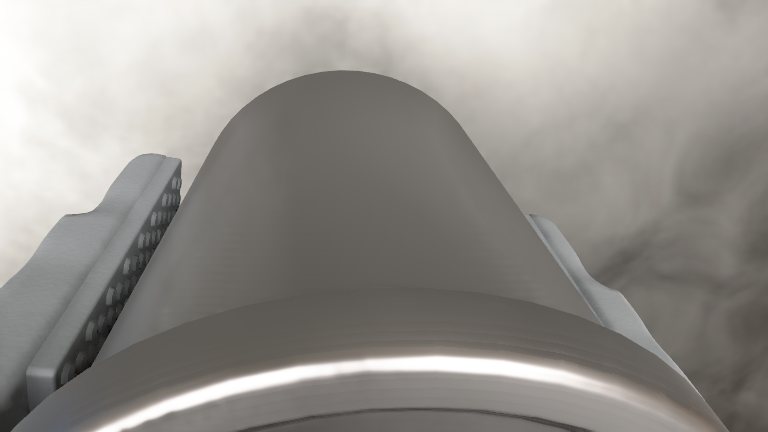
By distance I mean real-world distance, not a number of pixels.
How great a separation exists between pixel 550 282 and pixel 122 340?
1.98 inches

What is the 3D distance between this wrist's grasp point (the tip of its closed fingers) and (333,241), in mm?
83

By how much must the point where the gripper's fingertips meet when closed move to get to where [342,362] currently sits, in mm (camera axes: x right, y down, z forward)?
(6, 10, -106)

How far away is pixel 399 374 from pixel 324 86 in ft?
0.308

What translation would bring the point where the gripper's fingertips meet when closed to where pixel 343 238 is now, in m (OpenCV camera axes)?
(0.004, 0.002, -0.083)

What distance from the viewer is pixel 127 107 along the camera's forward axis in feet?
0.726

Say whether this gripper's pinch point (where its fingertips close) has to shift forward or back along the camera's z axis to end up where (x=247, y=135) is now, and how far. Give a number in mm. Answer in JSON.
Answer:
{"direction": "back", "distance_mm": 37}

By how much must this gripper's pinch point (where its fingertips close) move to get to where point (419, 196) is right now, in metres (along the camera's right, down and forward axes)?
(0.014, -0.003, -0.071)

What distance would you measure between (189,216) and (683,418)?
0.070 meters

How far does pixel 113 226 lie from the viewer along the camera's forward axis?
9.8 centimetres

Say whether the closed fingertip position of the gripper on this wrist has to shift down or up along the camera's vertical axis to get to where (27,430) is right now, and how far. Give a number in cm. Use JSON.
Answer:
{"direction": "down", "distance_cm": 1.7}

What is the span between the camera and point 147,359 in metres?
0.045

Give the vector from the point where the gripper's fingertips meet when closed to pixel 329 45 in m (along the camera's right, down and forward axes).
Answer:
(-0.012, -0.066, 0.071)

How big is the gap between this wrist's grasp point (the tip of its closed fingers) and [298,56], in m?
0.098

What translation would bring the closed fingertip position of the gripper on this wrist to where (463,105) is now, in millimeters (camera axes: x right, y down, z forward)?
(42, -46, 87)

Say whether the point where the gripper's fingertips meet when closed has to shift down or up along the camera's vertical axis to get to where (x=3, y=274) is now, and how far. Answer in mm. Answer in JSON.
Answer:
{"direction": "down", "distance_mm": 26}

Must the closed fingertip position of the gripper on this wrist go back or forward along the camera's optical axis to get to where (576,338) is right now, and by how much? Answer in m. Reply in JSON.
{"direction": "back", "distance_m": 0.099}

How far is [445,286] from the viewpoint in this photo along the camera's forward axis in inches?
2.22

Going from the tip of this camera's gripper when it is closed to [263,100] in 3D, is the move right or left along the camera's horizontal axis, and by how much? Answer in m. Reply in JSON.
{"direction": "left", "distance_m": 0.019}

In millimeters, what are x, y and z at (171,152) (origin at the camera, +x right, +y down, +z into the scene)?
(-88, -26, 232)
